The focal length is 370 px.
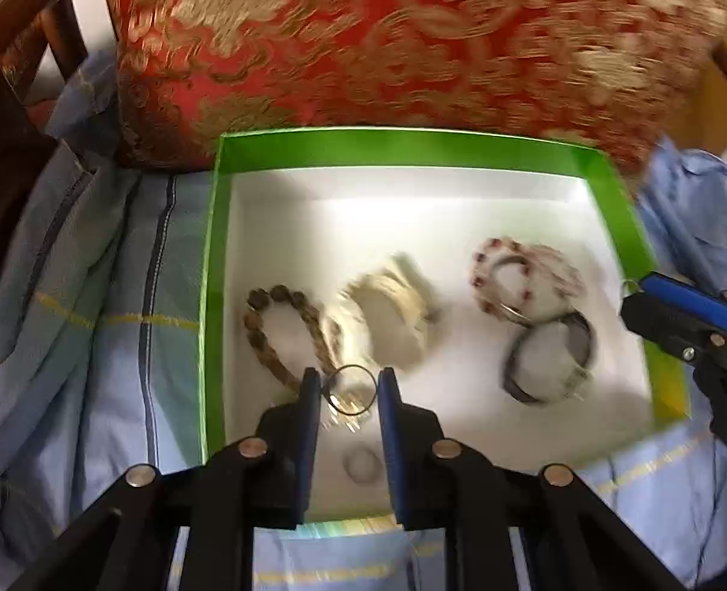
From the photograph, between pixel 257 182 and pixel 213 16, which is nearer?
pixel 213 16

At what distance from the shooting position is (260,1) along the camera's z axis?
13.2cm

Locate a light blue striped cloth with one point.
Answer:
(106, 360)

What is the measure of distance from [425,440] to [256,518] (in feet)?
0.143

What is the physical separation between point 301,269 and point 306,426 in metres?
0.162

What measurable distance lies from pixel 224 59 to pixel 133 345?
0.577 ft

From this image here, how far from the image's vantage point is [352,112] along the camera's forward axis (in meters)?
0.200

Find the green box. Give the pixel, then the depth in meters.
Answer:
(211, 287), 0.165 meters

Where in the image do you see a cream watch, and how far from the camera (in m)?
[388,318], 0.235 m

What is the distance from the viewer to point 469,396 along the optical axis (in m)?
0.223

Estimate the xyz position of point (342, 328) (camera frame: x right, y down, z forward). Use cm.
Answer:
(-1.1, 1.7, 19.0)

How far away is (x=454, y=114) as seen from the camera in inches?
7.95

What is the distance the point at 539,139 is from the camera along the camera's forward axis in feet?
0.710

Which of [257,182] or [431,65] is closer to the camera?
[431,65]

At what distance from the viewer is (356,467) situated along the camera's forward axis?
200 millimetres

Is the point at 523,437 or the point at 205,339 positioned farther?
the point at 523,437

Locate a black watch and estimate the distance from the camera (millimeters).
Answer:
(547, 360), 237 millimeters

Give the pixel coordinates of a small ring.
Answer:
[361, 465]

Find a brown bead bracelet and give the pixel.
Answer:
(280,333)

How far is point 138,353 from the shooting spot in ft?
0.638

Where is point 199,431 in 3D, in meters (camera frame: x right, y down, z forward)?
(-0.095, 0.080, 0.192)

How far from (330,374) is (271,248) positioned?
0.093 meters

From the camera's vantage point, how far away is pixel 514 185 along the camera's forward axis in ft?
0.850
